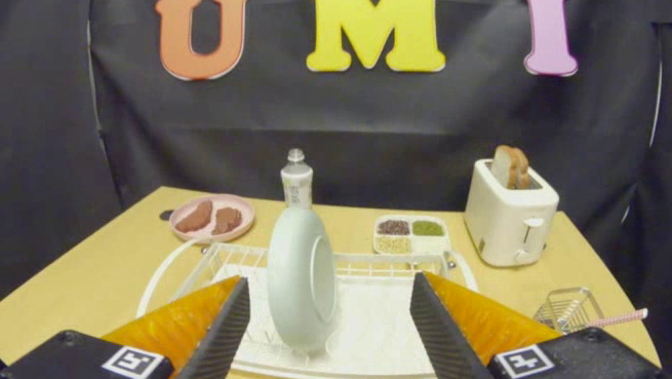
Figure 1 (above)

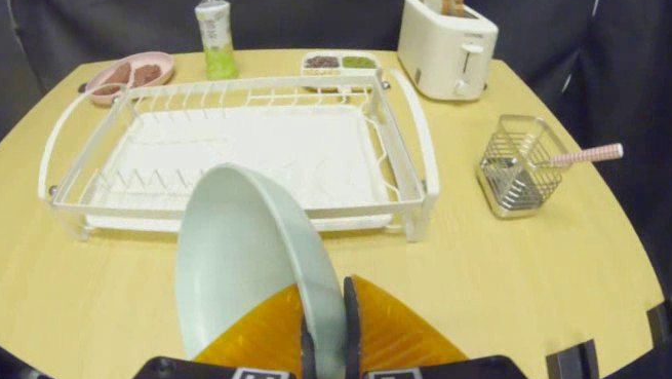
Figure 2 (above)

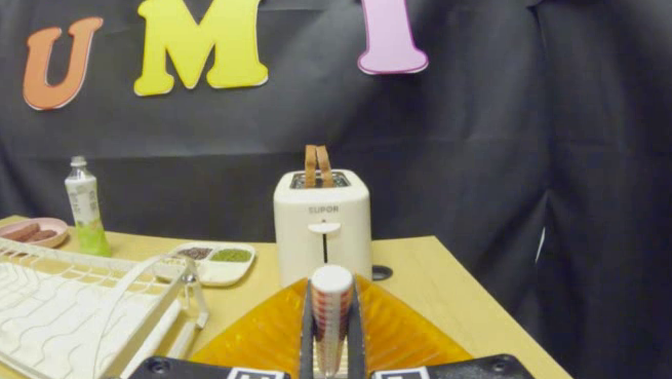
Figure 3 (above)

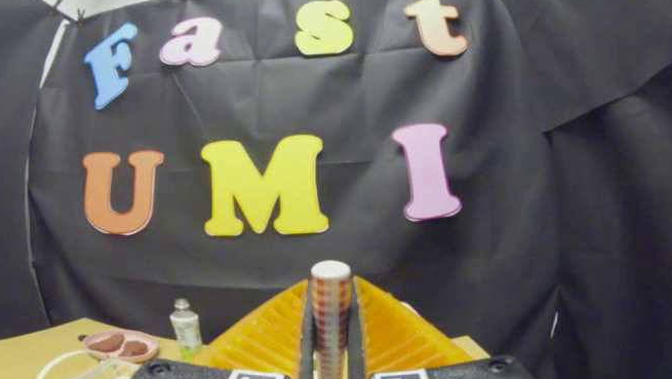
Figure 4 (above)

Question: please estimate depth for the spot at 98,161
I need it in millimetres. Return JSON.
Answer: {"estimate_mm": 884}

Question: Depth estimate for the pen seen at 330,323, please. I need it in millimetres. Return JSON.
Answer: {"estimate_mm": 120}

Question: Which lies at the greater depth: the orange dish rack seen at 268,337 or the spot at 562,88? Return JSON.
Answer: {"estimate": "spot at 562,88"}

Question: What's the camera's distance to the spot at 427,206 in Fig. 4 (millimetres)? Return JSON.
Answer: {"estimate_mm": 909}

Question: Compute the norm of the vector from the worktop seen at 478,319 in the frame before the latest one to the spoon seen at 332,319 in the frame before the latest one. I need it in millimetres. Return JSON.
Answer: {"estimate_mm": 299}

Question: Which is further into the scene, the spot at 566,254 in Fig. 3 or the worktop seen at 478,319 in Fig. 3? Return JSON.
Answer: {"estimate": "spot at 566,254 in Fig. 3"}

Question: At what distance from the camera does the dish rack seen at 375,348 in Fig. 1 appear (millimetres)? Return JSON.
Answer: {"estimate_mm": 405}

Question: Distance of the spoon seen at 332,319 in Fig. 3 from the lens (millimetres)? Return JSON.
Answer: {"estimate_mm": 118}

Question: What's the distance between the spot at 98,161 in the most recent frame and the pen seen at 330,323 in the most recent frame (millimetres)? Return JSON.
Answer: {"estimate_mm": 1101}

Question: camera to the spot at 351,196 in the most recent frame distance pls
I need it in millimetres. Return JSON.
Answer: {"estimate_mm": 918}

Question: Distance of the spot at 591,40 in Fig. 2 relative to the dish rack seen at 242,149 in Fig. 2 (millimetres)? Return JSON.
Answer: {"estimate_mm": 1025}

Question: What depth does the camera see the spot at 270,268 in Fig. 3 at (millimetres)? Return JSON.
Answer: {"estimate_mm": 532}

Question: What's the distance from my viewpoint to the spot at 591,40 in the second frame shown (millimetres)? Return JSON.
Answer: {"estimate_mm": 664}

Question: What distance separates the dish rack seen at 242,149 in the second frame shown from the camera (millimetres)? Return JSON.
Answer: {"estimate_mm": 448}

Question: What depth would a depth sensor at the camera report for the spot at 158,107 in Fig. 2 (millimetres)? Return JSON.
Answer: {"estimate_mm": 509}

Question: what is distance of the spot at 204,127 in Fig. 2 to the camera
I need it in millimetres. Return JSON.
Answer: {"estimate_mm": 476}

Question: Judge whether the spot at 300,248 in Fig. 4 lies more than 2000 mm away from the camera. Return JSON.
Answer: {"estimate": false}

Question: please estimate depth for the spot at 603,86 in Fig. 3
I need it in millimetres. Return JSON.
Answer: {"estimate_mm": 472}

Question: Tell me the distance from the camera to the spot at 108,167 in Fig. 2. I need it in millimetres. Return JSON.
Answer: {"estimate_mm": 406}

